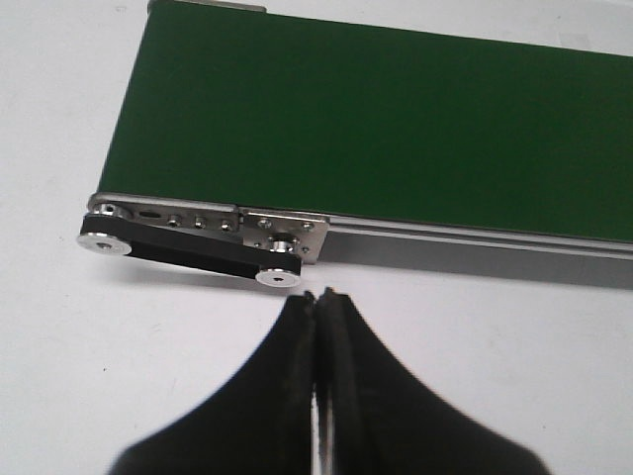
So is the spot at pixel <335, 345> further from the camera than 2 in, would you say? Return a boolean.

True

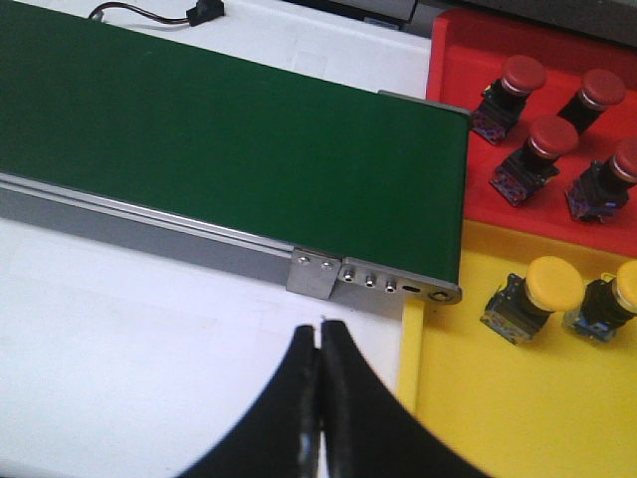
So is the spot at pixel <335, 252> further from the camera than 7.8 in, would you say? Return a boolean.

True

